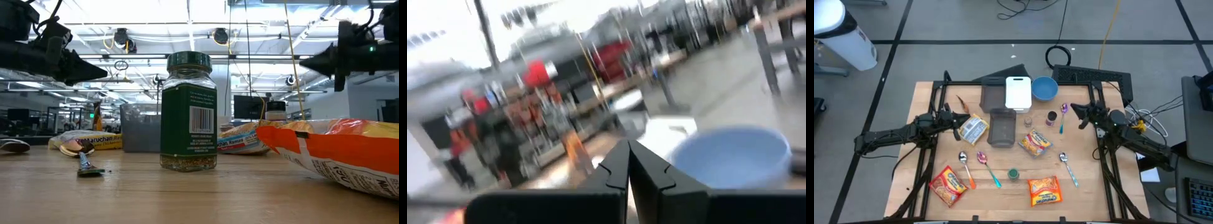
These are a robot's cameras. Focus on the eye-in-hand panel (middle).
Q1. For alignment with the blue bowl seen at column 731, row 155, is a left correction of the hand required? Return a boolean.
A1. false

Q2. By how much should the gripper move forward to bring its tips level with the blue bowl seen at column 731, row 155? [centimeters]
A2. 19.5

